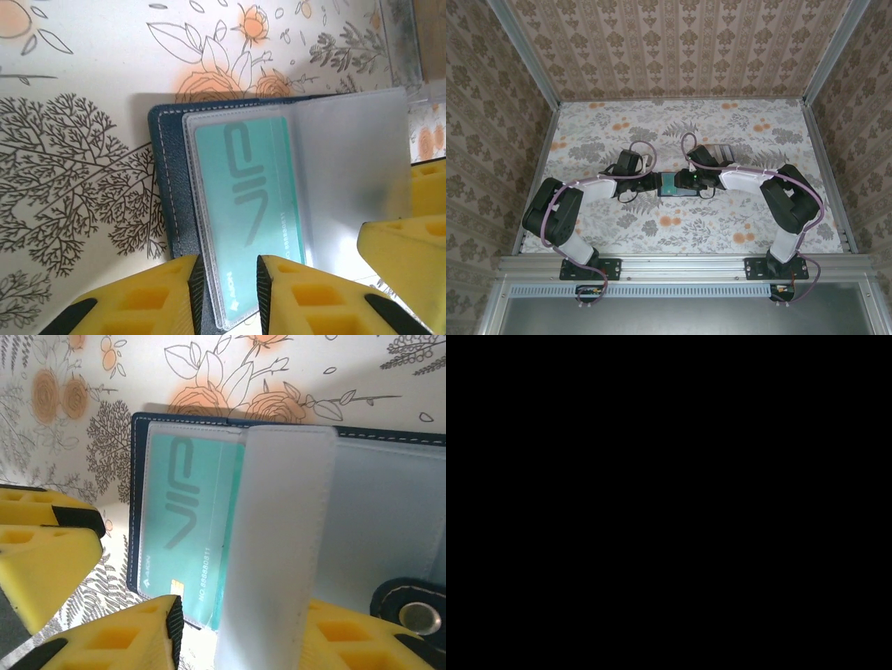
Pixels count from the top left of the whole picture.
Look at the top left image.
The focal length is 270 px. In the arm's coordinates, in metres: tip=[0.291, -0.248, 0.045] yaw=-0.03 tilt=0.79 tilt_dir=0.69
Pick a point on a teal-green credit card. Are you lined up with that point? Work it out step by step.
Teal-green credit card: pixel (250, 188)
Where the gripper would land if lowered vertically: (198, 254)
Offset right in the image ≈ 0.026 m
Offset up in the image ≈ 0.026 m
Image right, in the arm's axes = (cos(yaw), sin(yaw)) = (cos(-0.03), sin(-0.03)) = (1.000, -0.030)
Image up, in the arm's axes = (-sin(yaw), cos(yaw)) = (0.030, 1.000)
Move = offset right · image right + offset up · image up = 0.026 · (1.000, -0.030) + 0.026 · (0.030, 1.000) = (0.027, 0.025) m
Goal = tip + move = (0.291, -0.248) + (0.027, 0.025) = (0.318, -0.223) m
Distance to move = √(0.027² + 0.025²) = 0.037 m
Lined up (within 0.02 m)? 0.037 ≥ 0.02, so no
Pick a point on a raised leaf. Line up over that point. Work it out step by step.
Raised leaf: pixel (355, 160)
Where the gripper would land if lowered vertically: (198, 254)
Offset right in the image ≈ 0.070 m
Offset up in the image ≈ 0.038 m
Image right, in the arm's axes = (cos(yaw), sin(yaw)) = (cos(-0.03), sin(-0.03)) = (1.000, -0.030)
Image up, in the arm's axes = (-sin(yaw), cos(yaw)) = (0.030, 1.000)
Move = offset right · image right + offset up · image up = 0.070 · (1.000, -0.030) + 0.038 · (0.030, 1.000) = (0.071, 0.036) m
Goal = tip + move = (0.291, -0.248) + (0.071, 0.036) = (0.362, -0.212) m
Distance to move = √(0.071² + 0.036²) = 0.080 m
Lined up to begin with (within 0.02 m)? 0.080 ≥ 0.02, so no
